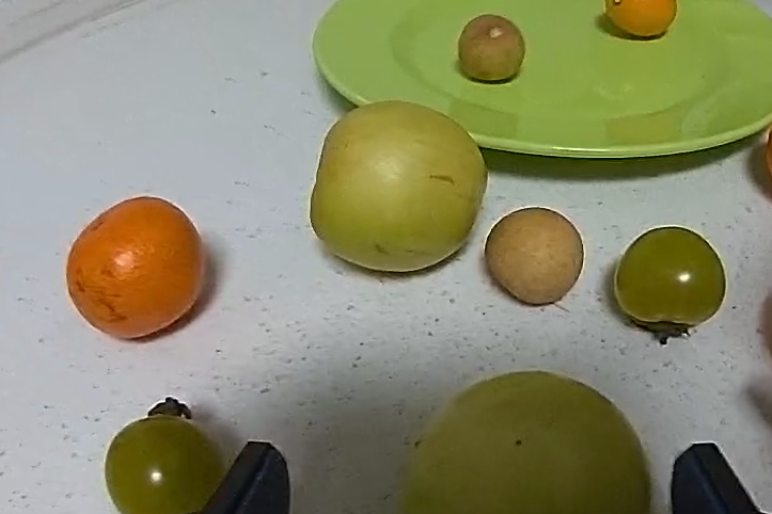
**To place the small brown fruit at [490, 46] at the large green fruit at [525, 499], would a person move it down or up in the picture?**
Down.

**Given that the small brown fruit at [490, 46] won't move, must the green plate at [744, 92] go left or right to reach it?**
Left.

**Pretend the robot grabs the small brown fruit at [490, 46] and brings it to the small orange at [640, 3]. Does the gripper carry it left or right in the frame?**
Right.

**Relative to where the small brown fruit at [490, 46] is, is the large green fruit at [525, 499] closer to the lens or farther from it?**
Closer.

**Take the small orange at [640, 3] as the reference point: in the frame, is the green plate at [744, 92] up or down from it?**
Down.

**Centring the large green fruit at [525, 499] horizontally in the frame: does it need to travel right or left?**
Left.

